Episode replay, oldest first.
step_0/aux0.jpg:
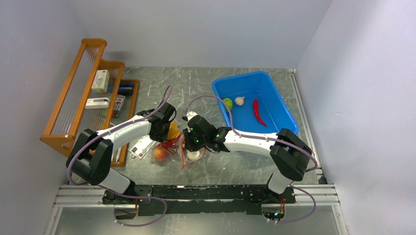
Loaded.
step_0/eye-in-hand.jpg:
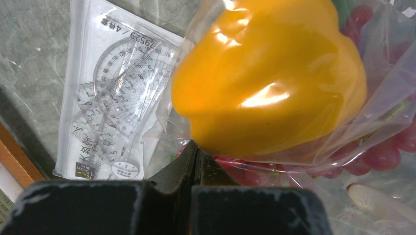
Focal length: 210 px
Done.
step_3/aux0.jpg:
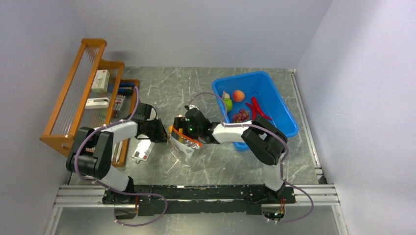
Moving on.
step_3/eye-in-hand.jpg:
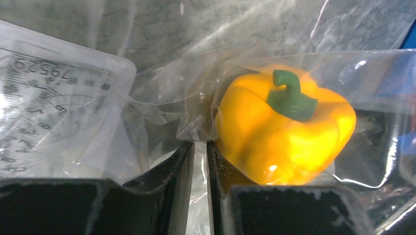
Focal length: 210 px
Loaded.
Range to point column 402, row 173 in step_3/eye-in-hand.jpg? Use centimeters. 15.3 cm
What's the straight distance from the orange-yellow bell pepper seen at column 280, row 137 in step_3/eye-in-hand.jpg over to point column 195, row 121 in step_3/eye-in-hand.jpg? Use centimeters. 5.6 cm
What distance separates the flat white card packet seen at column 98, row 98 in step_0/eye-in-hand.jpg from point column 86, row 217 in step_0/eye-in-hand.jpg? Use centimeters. 15.4 cm
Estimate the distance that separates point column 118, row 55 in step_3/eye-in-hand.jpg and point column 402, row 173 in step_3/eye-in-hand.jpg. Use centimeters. 20.3 cm
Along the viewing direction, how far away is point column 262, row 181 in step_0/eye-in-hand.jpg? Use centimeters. 16.0 cm
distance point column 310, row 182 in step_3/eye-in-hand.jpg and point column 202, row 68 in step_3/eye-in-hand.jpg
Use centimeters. 8.4 cm
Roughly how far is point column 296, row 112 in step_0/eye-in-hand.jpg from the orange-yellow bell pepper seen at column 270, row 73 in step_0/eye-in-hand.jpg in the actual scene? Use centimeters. 2.0 cm
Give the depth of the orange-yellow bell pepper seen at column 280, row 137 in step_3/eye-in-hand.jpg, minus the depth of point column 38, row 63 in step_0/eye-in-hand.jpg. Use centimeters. -5.9 cm
